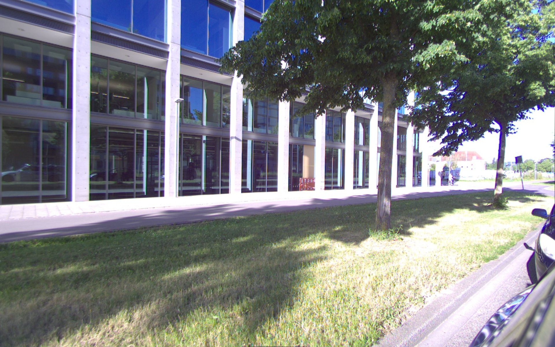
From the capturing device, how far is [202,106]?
56.1 feet

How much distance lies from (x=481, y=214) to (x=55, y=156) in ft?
55.7

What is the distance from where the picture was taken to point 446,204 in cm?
1331

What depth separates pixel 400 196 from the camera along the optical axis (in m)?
18.1

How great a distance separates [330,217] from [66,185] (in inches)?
513

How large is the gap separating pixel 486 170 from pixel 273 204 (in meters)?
59.6

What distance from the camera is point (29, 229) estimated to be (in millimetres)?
6829

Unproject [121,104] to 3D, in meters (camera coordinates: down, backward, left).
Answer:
(-5.31, -24.18, 12.80)

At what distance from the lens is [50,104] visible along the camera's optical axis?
12594mm

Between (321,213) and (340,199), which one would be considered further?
(340,199)

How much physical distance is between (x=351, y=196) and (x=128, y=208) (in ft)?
38.6

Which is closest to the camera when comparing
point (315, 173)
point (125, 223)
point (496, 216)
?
point (125, 223)

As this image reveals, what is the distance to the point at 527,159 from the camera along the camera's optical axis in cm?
2358

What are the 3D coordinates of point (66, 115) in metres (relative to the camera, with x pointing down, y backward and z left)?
(-2.33, -12.75, 9.19)

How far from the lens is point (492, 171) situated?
54.3m

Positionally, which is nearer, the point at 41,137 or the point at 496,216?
the point at 496,216

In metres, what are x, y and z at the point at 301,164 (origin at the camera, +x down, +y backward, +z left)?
(-0.39, -22.63, -2.16)

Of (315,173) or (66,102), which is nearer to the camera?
(66,102)

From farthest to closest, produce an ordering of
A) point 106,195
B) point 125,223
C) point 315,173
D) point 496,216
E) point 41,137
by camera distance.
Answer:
1. point 315,173
2. point 106,195
3. point 41,137
4. point 496,216
5. point 125,223

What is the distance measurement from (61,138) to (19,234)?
26.4 feet

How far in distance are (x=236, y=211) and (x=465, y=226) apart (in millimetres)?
6872

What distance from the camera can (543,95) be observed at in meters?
11.6

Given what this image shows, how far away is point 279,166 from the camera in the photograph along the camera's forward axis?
19.0 metres
